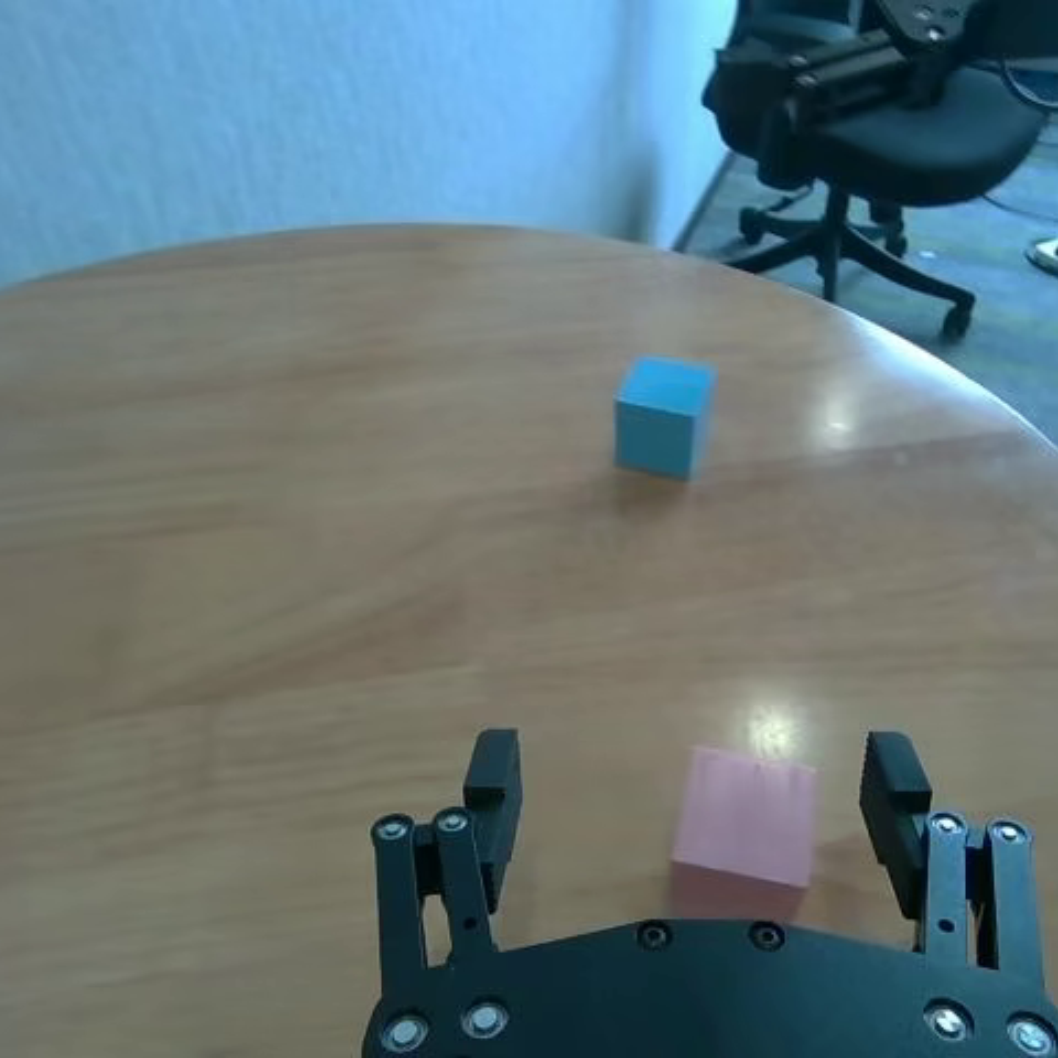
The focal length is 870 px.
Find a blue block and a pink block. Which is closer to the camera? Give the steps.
Blue block: at (664, 395), depth ≈ 31.2 cm
Pink block: at (743, 849), depth ≈ 18.9 cm
Comparison: 18.9 < 31.2
Answer: pink block
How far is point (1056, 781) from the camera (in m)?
0.237
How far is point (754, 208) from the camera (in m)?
2.225
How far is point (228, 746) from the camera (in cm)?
24.0
